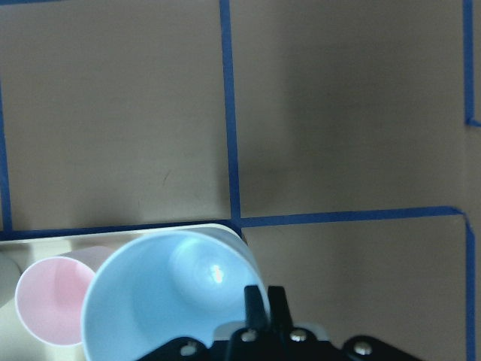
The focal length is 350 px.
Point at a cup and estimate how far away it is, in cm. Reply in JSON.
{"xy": [50, 291], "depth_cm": 34.3}
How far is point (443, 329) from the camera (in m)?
0.388
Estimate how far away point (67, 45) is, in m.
0.378
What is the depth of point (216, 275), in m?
0.211
